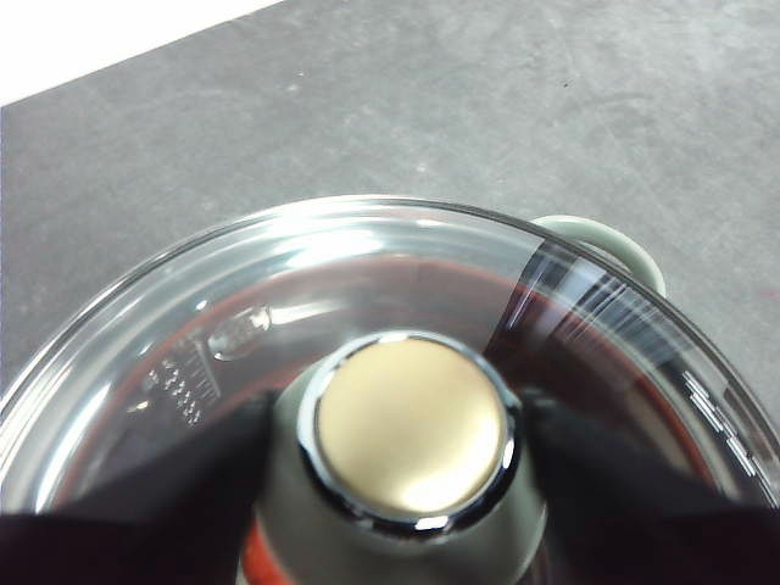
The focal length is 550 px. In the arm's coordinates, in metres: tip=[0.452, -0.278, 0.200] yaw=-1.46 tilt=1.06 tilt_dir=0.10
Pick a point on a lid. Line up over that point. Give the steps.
Lid: at (215, 323)
Where the gripper would land: (398, 405)
Error right in the picture ≈ -0.069 m
Error up in the picture ≈ 0.061 m
Picture right, in the arm's axes = (cos(yaw), sin(yaw)) = (cos(-1.46), sin(-1.46)) = (0.111, -0.994)
Picture up, in the arm's axes = (-sin(yaw), cos(yaw)) = (0.994, 0.111)
Move = error right × picture right + error up × picture up = -0.069 × (0.111, -0.994) + 0.061 × (0.994, 0.111) = (0.053, 0.075) m
Target = tip + move = (0.452, -0.278) + (0.053, 0.075) = (0.505, -0.203) m
Distance to move = √(0.053² + 0.075²) = 0.092 m
Lined up before moving (within 0.02 m)? 0.092 ≥ 0.02, so no
